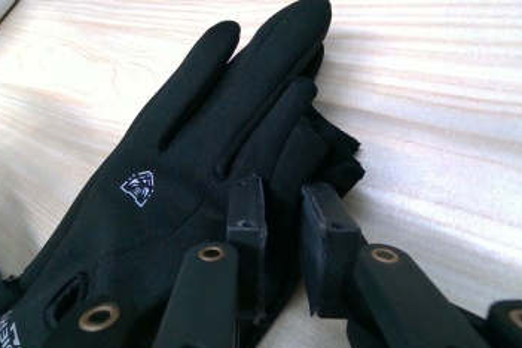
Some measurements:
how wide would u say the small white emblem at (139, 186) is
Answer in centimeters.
Approximately 1.1 centimeters.

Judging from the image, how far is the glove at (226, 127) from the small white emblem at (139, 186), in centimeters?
About 4.3 centimeters, straight-line.

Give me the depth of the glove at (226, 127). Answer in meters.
0.117 meters or so.

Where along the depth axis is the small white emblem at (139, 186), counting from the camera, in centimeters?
Estimated at 12.7 centimeters.

